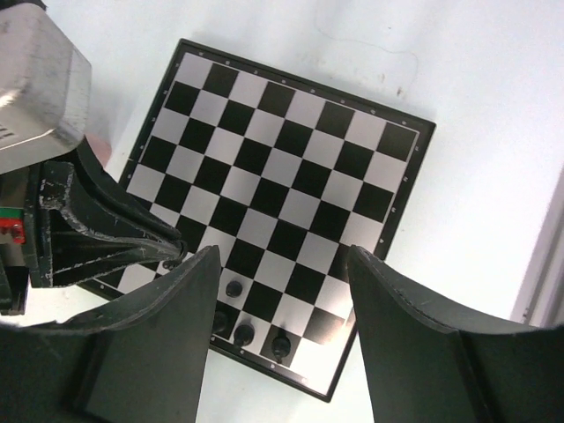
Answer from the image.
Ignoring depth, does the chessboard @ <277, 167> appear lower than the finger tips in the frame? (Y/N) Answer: N
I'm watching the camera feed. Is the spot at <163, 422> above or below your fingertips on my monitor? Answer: below
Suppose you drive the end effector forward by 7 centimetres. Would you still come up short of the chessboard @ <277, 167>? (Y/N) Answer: Y
